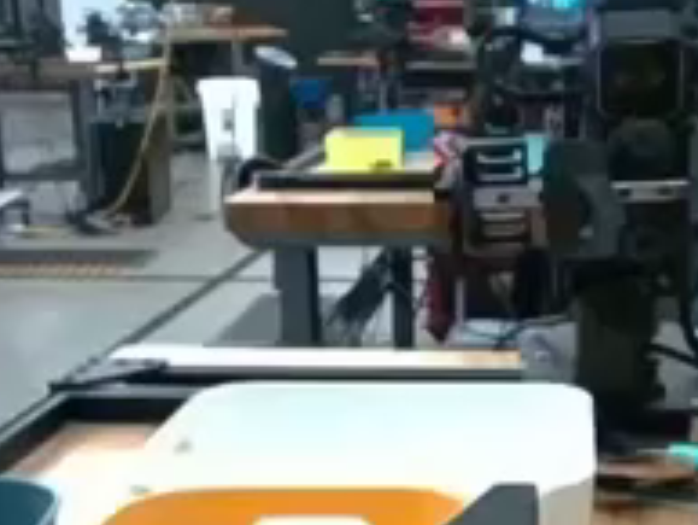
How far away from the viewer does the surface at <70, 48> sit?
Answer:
5636 mm
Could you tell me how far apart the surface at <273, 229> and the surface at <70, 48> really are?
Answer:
4005 mm
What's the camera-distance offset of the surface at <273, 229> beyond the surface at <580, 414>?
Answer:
1339 mm
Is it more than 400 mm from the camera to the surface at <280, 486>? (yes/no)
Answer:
yes
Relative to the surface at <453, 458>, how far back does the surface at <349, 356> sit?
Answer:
415 mm
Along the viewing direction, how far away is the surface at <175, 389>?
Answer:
848 mm
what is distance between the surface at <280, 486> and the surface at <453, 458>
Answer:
85 mm
